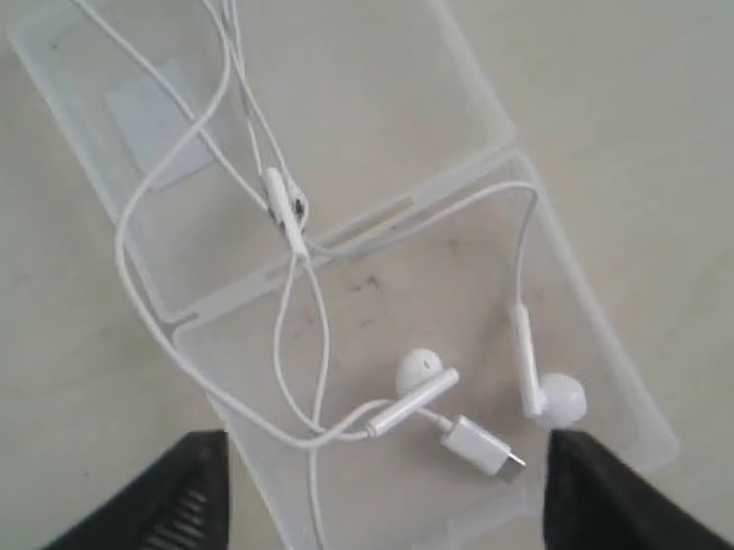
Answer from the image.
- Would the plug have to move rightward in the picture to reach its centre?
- no
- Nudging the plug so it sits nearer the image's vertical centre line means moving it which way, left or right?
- left
